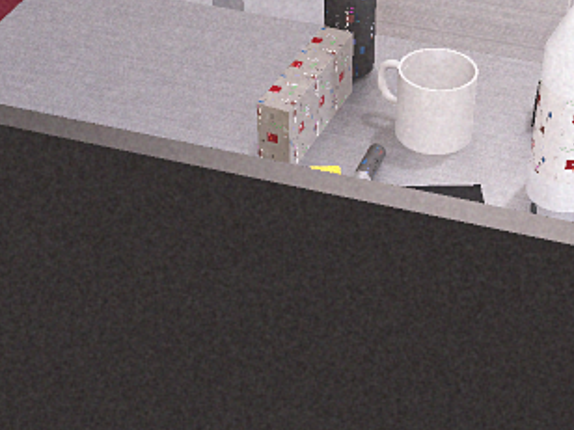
delta depth the point at column 425, row 13 vs the jar at column 353, row 4?
Answer:
1.31 m
delta depth the point at column 297, row 161 vs the point at column 217, row 417?
Answer:
0.48 m
Find out if the point at column 524, row 185 is farther than 2 m from the camera
(yes/no)
Answer:
No
Depth of the point at column 457, row 107 from the viewer?
Answer:
1.31 m
Camera-to-point at column 355, row 53 range?
Answer:
1.44 m
Depth of the point at column 414, row 134 from the viewer?
Answer:
1.34 m
